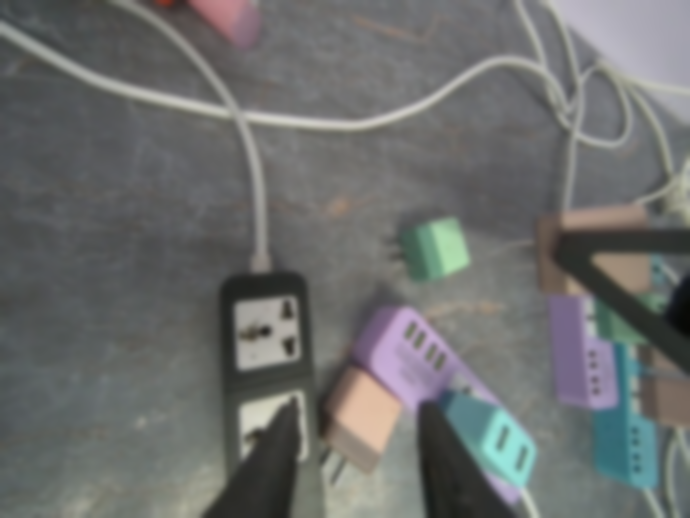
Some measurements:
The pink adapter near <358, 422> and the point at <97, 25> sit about 11.1 in from each other.
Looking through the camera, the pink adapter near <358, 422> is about 7.2 in away.
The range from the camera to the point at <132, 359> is 6.5 in.
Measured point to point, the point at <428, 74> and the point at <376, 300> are 8.6 in apart.
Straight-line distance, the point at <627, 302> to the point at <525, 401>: 7.3 in.
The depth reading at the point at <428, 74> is 11.3 in.
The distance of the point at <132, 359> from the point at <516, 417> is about 11.9 in.
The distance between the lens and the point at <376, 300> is 9.0 in.
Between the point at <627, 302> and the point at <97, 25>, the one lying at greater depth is the point at <97, 25>.
